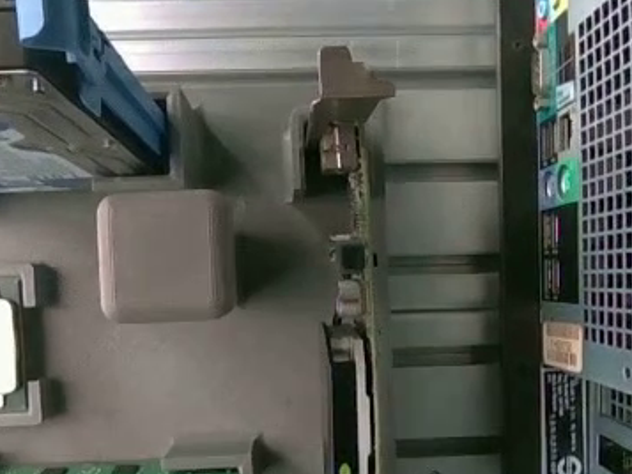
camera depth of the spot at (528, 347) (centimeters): 28.3
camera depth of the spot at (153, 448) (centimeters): 28.7
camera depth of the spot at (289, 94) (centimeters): 30.2
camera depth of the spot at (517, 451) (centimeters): 28.3
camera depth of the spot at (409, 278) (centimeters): 30.0
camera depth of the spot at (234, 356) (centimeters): 29.1
